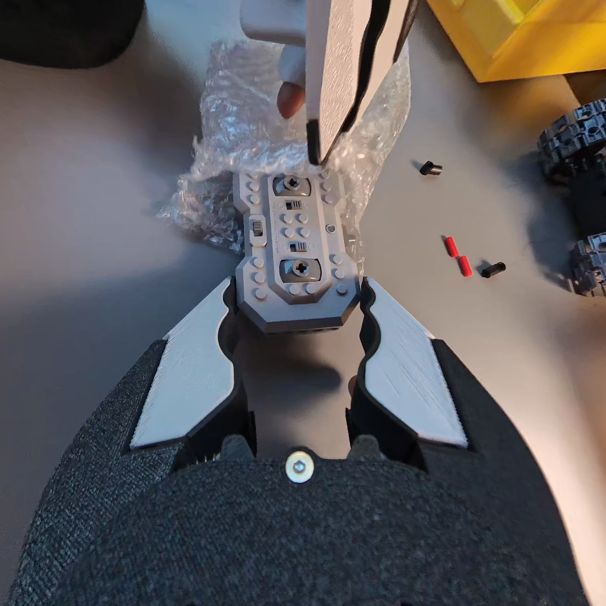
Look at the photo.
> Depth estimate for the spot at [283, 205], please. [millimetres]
Roughly 132 millimetres.
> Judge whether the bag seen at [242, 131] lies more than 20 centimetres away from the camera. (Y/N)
N.
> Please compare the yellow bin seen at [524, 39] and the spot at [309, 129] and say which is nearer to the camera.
The spot at [309, 129].
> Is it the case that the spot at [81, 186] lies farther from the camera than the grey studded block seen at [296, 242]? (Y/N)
Y.
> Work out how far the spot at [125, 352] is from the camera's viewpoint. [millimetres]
Roughly 136 millimetres.
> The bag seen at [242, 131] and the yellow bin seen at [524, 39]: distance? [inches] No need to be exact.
Roughly 11 inches.
